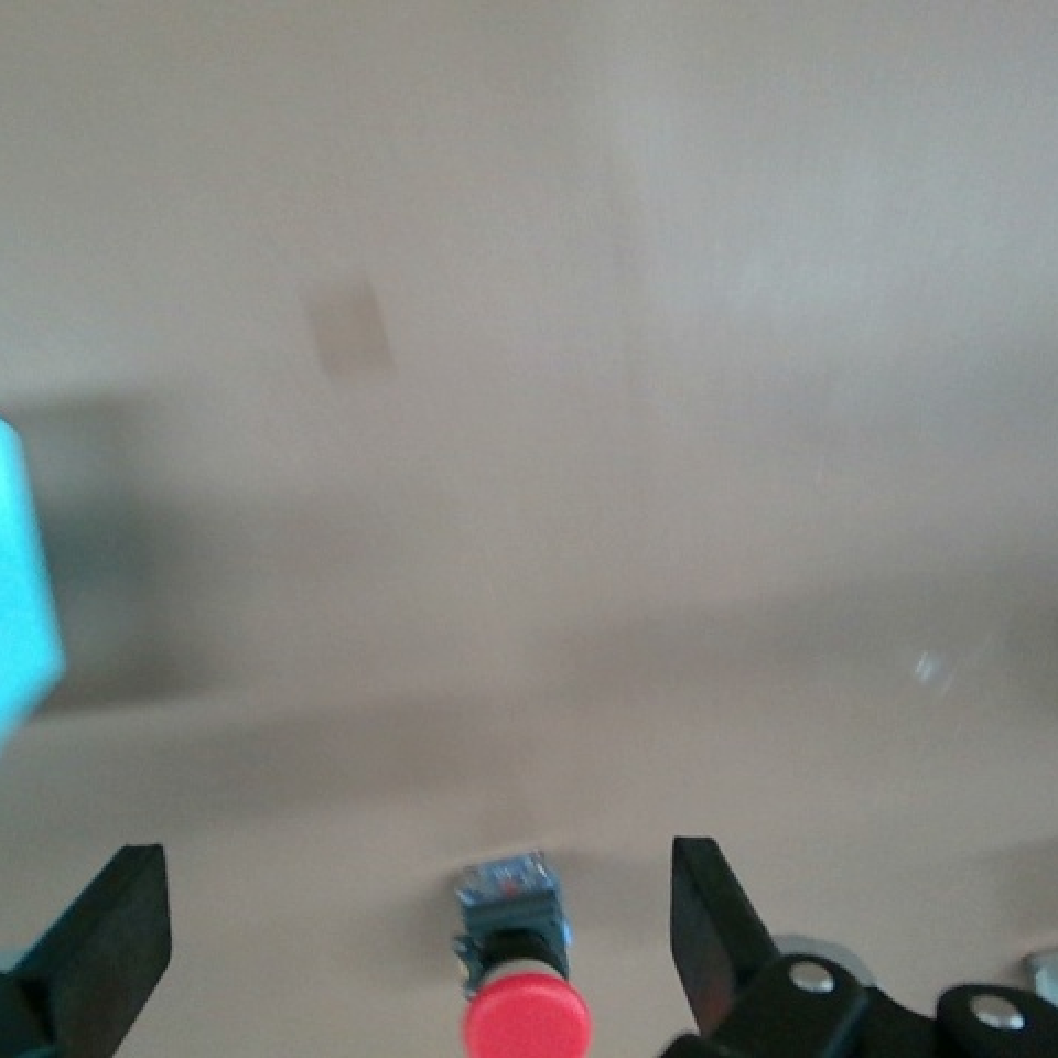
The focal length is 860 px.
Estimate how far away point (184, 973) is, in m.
0.33
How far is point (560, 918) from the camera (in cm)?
30.6
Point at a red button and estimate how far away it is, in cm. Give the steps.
Location: (527, 1015)
Opposite edges: (466, 1016), (589, 1016)
Apparent size = 589 - 466 = 123 px
Physical size ~ 3.8 cm
Depth = focal length * physical size / apparent size = 860 * 3.8 / 123 = 26.6 cm
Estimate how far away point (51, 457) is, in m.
0.29
